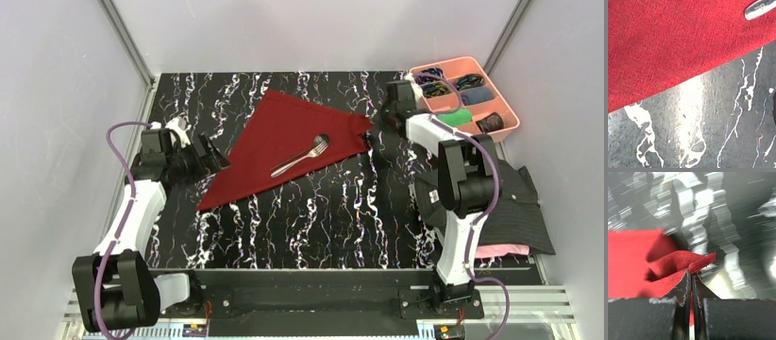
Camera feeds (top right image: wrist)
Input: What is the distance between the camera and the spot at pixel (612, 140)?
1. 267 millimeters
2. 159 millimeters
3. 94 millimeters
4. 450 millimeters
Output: 1
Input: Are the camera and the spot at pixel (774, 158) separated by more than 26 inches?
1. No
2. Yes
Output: 1
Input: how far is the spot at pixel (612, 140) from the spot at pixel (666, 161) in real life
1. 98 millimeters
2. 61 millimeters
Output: 2
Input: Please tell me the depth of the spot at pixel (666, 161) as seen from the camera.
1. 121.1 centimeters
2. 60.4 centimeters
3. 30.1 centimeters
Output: 3
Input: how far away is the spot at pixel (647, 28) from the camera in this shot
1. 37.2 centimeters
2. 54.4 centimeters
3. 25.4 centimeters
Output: 3
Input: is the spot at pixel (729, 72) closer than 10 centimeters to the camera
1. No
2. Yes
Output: 1
